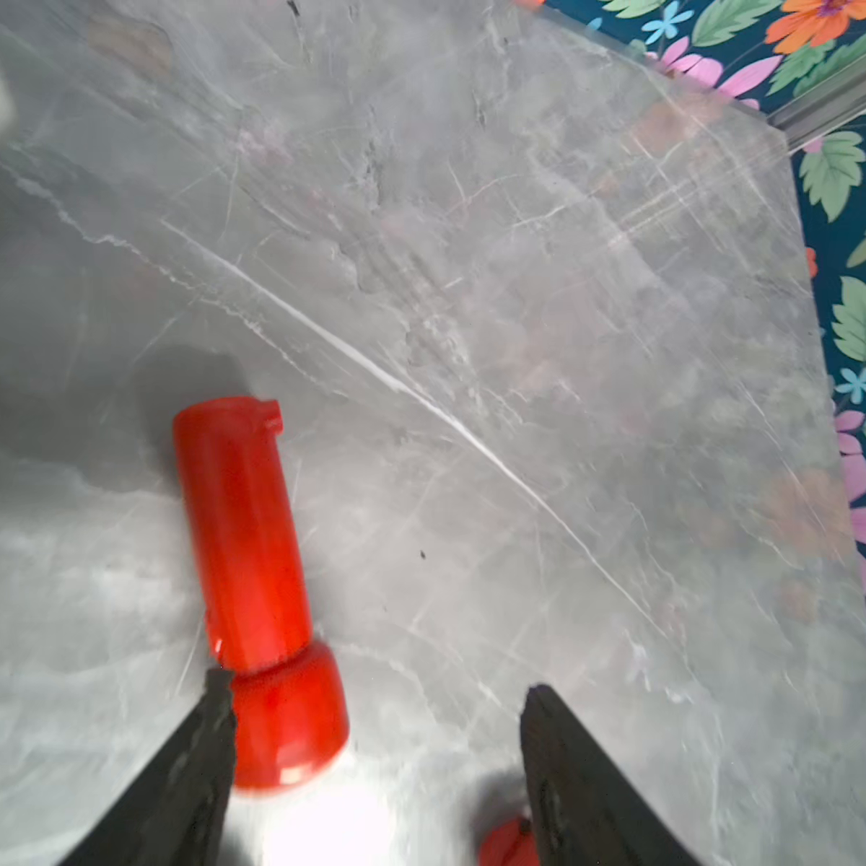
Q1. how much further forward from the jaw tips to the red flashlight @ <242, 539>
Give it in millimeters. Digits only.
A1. 66

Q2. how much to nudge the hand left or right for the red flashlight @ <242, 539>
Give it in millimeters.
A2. 48 left

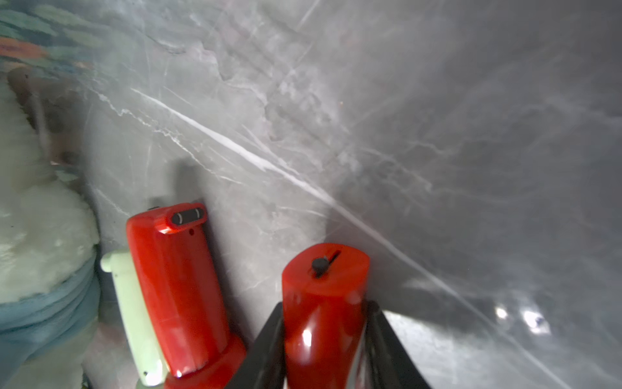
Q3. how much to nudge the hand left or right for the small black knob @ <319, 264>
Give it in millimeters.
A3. 1 left

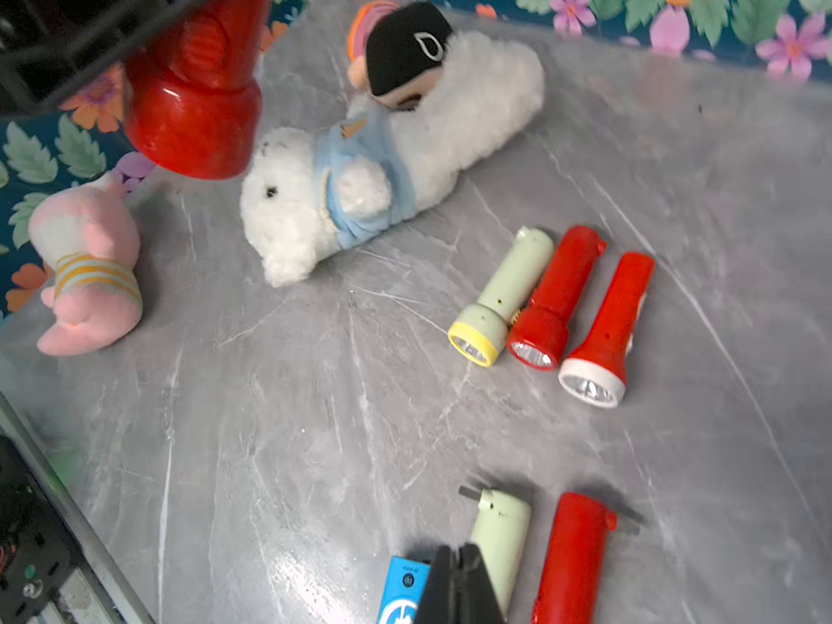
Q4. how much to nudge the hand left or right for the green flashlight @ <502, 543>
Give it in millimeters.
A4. 36 right

